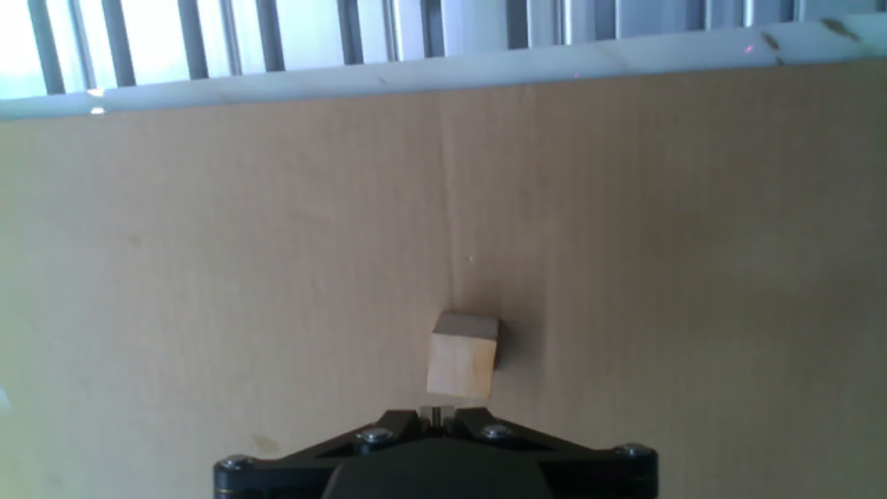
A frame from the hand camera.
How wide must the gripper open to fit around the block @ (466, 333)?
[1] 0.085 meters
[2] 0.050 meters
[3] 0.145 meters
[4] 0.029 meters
4
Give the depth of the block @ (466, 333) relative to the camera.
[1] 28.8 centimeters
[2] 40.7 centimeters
1
